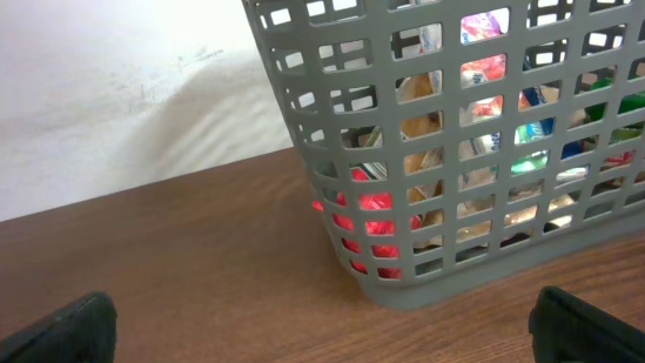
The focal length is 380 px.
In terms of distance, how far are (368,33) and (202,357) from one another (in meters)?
0.275

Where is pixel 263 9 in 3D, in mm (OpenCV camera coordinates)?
(-29, -85, 189)

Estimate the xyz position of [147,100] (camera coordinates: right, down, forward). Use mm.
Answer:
(-254, -118, 563)

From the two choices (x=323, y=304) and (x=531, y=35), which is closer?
(x=531, y=35)

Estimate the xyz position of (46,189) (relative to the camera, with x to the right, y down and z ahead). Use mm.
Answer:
(-420, 12, 596)

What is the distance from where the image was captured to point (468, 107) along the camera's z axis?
215 mm

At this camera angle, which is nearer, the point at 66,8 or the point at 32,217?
the point at 66,8

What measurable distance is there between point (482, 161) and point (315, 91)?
10.9cm

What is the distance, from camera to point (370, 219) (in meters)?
0.240

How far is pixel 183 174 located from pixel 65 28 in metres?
0.249

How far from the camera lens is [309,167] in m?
0.245

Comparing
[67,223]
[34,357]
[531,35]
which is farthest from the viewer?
[67,223]

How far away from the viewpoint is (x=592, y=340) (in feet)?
0.228

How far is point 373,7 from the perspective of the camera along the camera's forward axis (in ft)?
0.543

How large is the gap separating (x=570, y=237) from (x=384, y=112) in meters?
0.221

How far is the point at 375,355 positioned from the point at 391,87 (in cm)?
19.6

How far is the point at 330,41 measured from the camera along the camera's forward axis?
0.566 feet

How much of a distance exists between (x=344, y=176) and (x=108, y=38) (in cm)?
46.0

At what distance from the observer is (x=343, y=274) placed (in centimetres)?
35.6

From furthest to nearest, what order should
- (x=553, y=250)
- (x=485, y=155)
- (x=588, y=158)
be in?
(x=553, y=250)
(x=588, y=158)
(x=485, y=155)

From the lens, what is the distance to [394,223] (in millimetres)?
240

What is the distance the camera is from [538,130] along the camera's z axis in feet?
0.778

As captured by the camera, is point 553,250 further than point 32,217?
No
